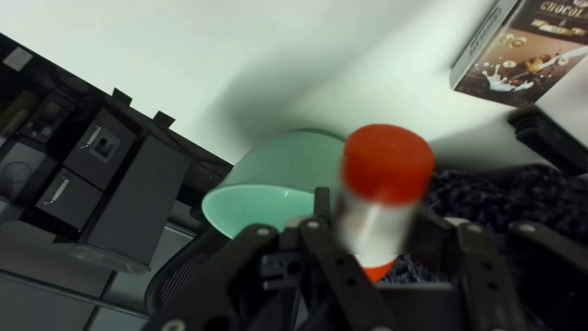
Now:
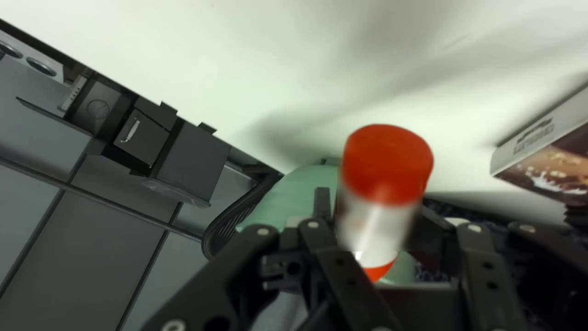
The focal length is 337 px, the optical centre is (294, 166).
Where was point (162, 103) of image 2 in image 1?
[115, 90]
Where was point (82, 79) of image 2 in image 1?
[1, 139]
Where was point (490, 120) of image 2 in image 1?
[445, 34]
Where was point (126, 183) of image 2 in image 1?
[48, 254]
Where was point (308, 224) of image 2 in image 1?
on the gripper
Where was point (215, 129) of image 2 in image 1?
[173, 119]
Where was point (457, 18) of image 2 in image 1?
out of view
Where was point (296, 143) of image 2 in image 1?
[261, 118]
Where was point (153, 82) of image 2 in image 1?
[109, 58]
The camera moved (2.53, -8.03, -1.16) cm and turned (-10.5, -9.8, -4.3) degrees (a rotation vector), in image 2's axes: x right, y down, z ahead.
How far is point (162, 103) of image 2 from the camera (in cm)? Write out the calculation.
Match in image 1: (115, 90)
Lens distortion: small
Without the rotation = (115, 90) rotated by (10.5, 9.8, 4.3) degrees = (183, 18)
Disparity in y = 18 - 103 = -85 px
Pixels from centre = 18 - 166 = -148 px
Depth = (focal length * move down - pixels from centre * move ahead) / disparity = (337 * (-8.03) - (-148) * (-1.16)) / (-85) = (-2706.11 - 171.68) / (-85) = -2877.79 / (-85) = 33.9 cm
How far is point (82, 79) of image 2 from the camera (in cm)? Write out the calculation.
Match in image 1: (1, 139)
Lens distortion: small
Without the rotation = (1, 139) rotated by (10.5, 9.8, 4.3) degrees = (87, 64)
Disparity in y = 64 - 79 = -15 px
Pixels from centre = 64 - 166 = -102 px
Depth = (focal length * move down - pixels from centre * move ahead) / disparity = (337 * (-8.03) - (-102) * (-1.16)) / (-15) = (-2706.11 - 118.32) / (-15) = -2824.43 / (-15) = 188.3 cm
